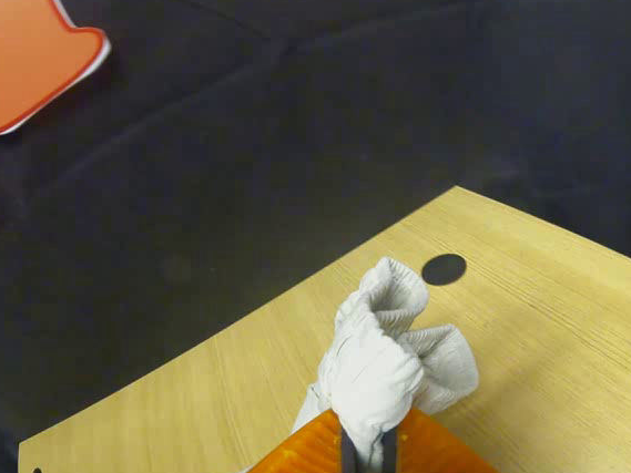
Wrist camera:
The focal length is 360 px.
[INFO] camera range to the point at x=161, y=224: 42.4 cm.
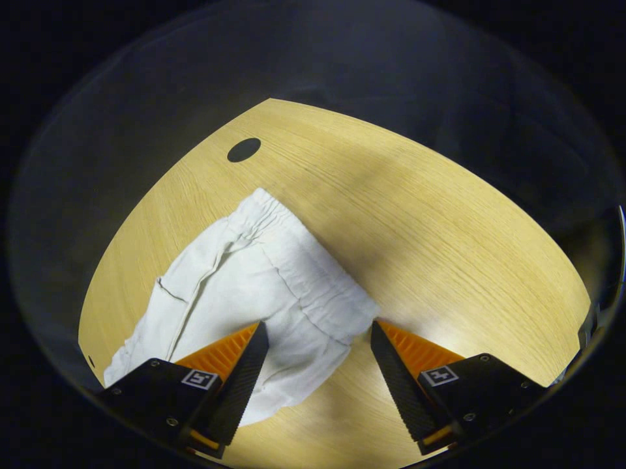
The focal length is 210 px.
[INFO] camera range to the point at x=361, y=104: 40.7 cm.
